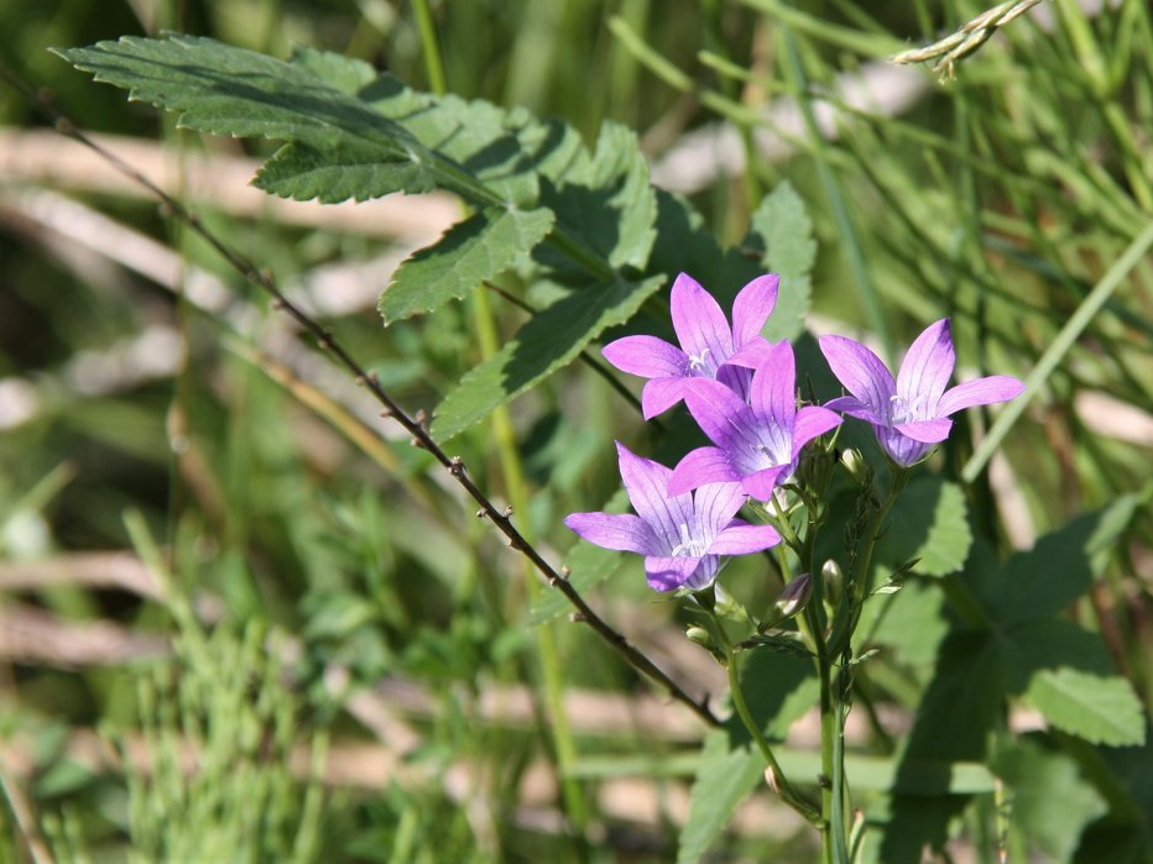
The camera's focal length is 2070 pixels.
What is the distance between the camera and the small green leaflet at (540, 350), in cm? 30.5 cm.
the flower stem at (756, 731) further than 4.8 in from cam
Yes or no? Yes.
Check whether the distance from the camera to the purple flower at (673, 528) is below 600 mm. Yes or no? Yes.
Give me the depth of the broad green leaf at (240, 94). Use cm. 29.8 cm.
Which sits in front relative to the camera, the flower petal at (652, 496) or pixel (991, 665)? The flower petal at (652, 496).
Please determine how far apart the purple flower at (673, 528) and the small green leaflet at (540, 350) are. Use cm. 3.8 cm.
